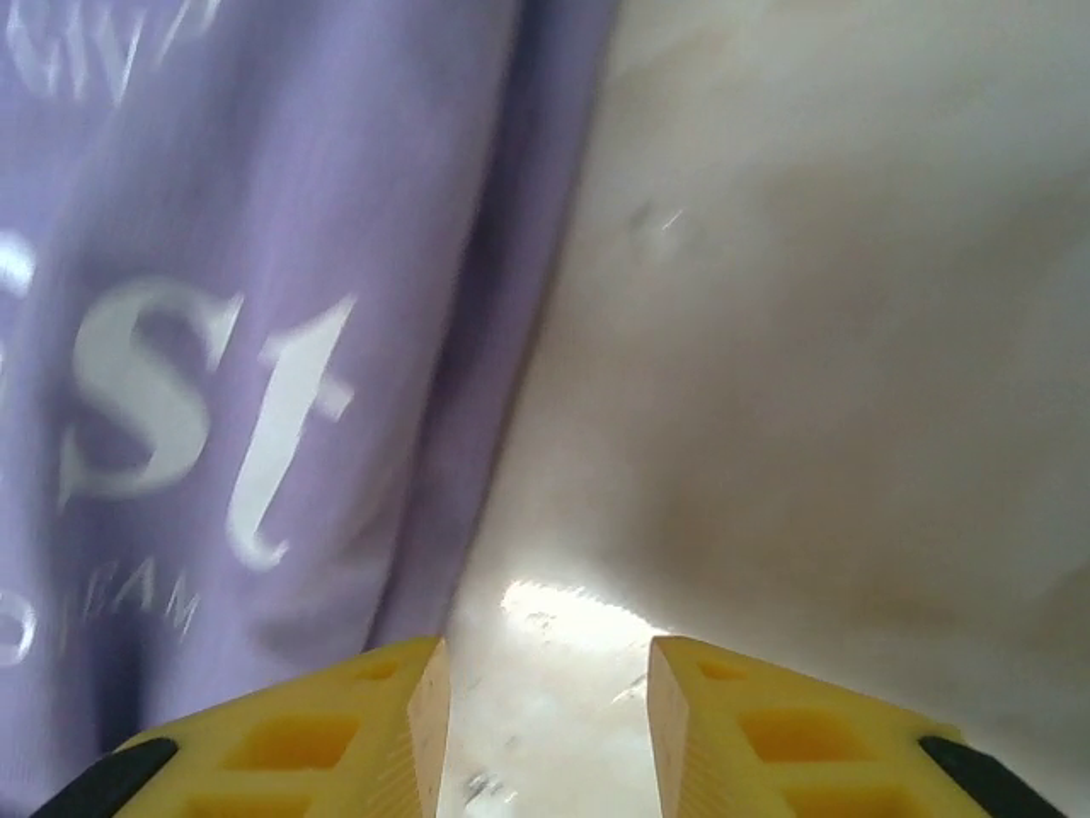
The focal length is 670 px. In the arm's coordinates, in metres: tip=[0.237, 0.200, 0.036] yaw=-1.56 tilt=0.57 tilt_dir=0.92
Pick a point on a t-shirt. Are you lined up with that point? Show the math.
T-shirt: pixel (315, 237)
Spot straight below the gripper: (615, 604)
Offset right in the picture: about -0.032 m
Offset up in the picture: about 0.060 m
Picture right, in the arm's axes = (cos(yaw), sin(yaw)) = (cos(-1.56), sin(-1.56)) = (0.011, -1.000)
Picture up, in the arm's axes = (-sin(yaw), cos(yaw)) = (1.000, 0.011)
Move = offset right * picture right + offset up * picture up = -0.032 * (0.011, -1.000) + 0.060 * (1.000, 0.011) = (0.060, 0.033) m
Goal = tip + move = (0.237, 0.200) + (0.060, 0.033) = (0.297, 0.233) m
Length of the move = sqrt(0.060^2 + 0.033^2) = 0.068 m
Lined up (within 0.02 m)? 0.068 >= 0.02, so no
